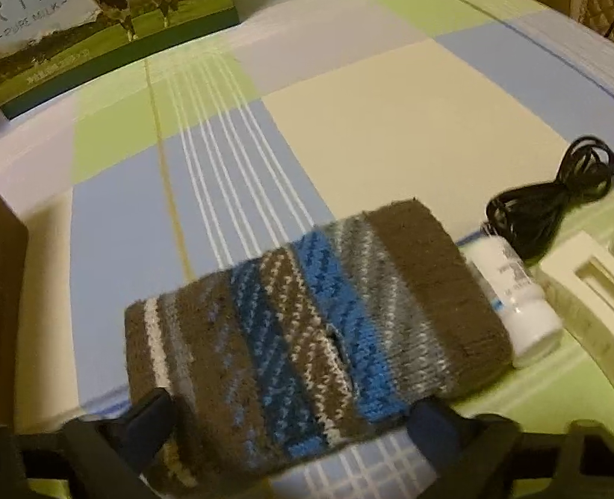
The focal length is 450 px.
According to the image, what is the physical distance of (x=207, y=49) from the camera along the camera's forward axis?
375mm

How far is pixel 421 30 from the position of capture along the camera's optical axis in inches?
13.00

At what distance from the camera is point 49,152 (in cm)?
32.4

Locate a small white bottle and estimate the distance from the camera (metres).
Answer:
(517, 300), 0.151 metres

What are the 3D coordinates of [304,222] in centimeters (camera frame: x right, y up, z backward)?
(-0.1, 1.4, -22.2)

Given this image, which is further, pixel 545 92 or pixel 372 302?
pixel 545 92

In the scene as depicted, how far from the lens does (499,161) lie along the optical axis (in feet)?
0.740

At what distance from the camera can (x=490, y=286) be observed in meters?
0.156

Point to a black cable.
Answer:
(548, 204)

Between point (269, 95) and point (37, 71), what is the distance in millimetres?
265

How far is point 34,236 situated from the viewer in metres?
0.261

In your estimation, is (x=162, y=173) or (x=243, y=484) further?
(x=162, y=173)

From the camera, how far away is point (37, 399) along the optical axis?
0.184 meters

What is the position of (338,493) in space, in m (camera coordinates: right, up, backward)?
(0.012, -0.086, -0.141)

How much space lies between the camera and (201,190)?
25.1 cm

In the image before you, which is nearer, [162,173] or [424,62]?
[162,173]

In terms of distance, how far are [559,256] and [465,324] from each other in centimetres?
5.0

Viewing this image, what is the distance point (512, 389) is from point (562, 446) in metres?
0.082

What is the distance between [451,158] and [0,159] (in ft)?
1.258
